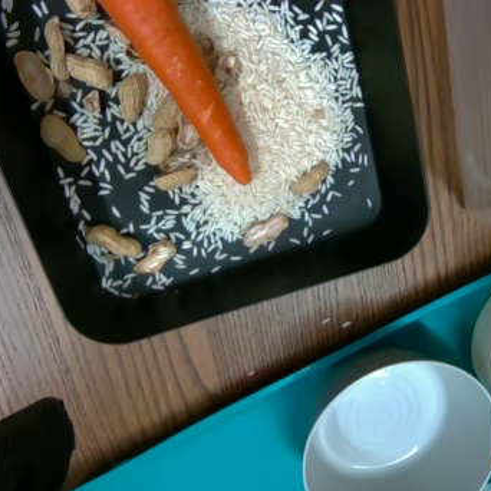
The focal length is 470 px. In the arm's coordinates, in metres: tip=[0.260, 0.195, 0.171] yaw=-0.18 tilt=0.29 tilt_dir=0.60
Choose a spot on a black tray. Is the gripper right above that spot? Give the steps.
Black tray: at (115, 320)
Where the gripper would land: (229, 241)
Offset right in the image ≈ -0.060 m
Offset up in the image ≈ -0.036 m
Image right, in the arm's axes = (cos(yaw), sin(yaw)) = (cos(-0.18), sin(-0.18)) = (0.984, -0.179)
Image up, in the arm's axes = (-sin(yaw), cos(yaw)) = (0.179, 0.984)
Move = offset right × image right + offset up × image up = -0.060 × (0.984, -0.179) + (-0.036) × (0.179, 0.984) = (-0.065, -0.025) m
Goal = tip + move = (0.260, 0.195) + (-0.065, -0.025) = (0.195, 0.170) m
Length of the move = √((-0.065)² + (-0.025)²) = 0.070 m
Lined up (within 0.02 m)? 0.070 ≥ 0.02, so no
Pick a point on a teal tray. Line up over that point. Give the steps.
Teal tray: at (224, 468)
Where the gripper would land: (229, 241)
Offset right in the image ≈ -0.007 m
Offset up in the image ≈ -0.151 m
Image right, in the arm's axes = (cos(yaw), sin(yaw)) = (cos(-0.18), sin(-0.18)) = (0.984, -0.179)
Image up, in the arm's axes = (-sin(yaw), cos(yaw)) = (0.179, 0.984)
Move = offset right × image right + offset up × image up = -0.007 × (0.984, -0.179) + (-0.151) × (0.179, 0.984) = (-0.034, -0.147) m
Goal = tip + move = (0.260, 0.195) + (-0.034, -0.147) = (0.226, 0.048) m
Length of the move = √((-0.034)² + (-0.147)²) = 0.151 m
Lined up to begin with (within 0.02 m)? 0.151 ≥ 0.02, so no
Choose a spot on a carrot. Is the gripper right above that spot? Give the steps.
Carrot: at (195, 91)
Where the gripper would land: (229, 241)
Offset right in the image ≈ -0.015 m
Offset up in the image ≈ 0.077 m
Image right, in the arm's axes = (cos(yaw), sin(yaw)) = (cos(-0.18), sin(-0.18)) = (0.984, -0.179)
Image up, in the arm's axes = (-sin(yaw), cos(yaw)) = (0.179, 0.984)
Move = offset right × image right + offset up × image up = -0.015 × (0.984, -0.179) + 0.077 × (0.179, 0.984) = (-0.001, 0.078) m
Goal = tip + move = (0.260, 0.195) + (-0.001, 0.078) = (0.259, 0.273) m
Length of the move = √((-0.001)² + 0.078²) = 0.078 m
Lined up (within 0.02 m)? 0.078 ≥ 0.02, so no
